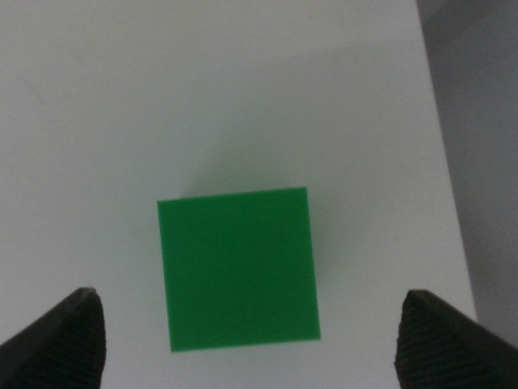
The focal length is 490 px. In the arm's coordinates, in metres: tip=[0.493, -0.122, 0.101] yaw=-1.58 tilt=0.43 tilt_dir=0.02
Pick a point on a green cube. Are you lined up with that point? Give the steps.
Green cube: pixel (237, 268)
Where the gripper would land: (246, 307)
Gap right in the image ≈ -0.003 m
Gap up in the image ≈ 0.013 m
Image right, in the arm's axes = (cos(yaw), sin(yaw)) = (cos(-1.58), sin(-1.58)) = (-0.009, -1.000)
Image up, in the arm's axes = (-sin(yaw), cos(yaw)) = (1.000, -0.009)
Move = gap right × image right + gap up × image up = -0.003 × (-0.009, -1.000) + 0.013 × (1.000, -0.009) = (0.013, 0.003) m
Goal = tip + move = (0.493, -0.122) + (0.013, 0.003) = (0.506, -0.119) m
Length of the move = √(0.013² + 0.003²) = 0.013 m
Lined up (within 0.02 m)? 0.013 < 0.02, so yes
